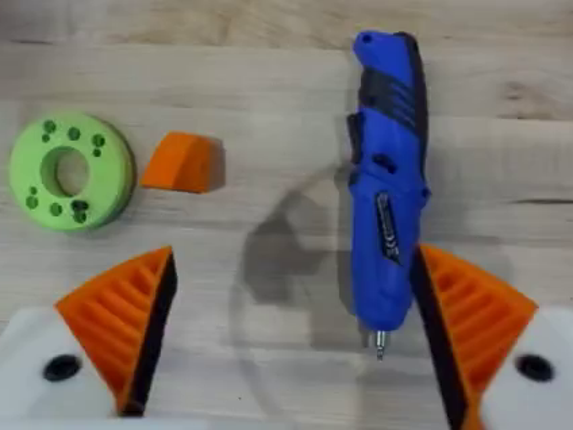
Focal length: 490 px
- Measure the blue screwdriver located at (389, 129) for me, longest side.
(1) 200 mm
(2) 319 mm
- 1
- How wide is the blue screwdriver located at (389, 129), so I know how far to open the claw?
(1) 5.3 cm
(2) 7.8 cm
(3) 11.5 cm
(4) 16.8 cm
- 1
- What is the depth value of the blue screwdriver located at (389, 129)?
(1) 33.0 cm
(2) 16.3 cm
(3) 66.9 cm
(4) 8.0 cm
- 1
